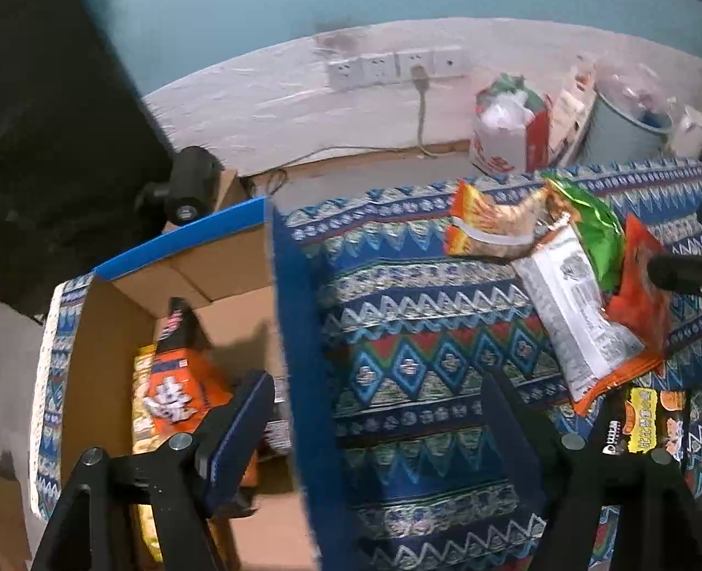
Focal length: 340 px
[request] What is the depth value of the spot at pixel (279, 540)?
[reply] 0.216 m
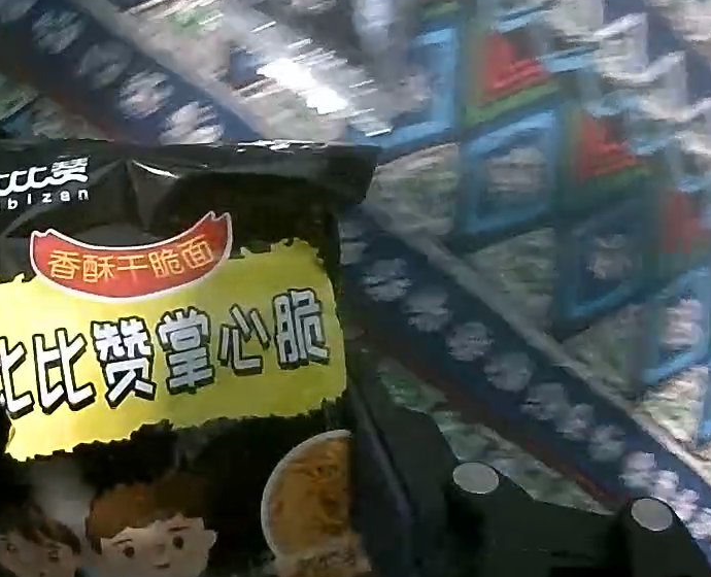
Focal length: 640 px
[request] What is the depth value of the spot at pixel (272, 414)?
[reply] 0.100 m
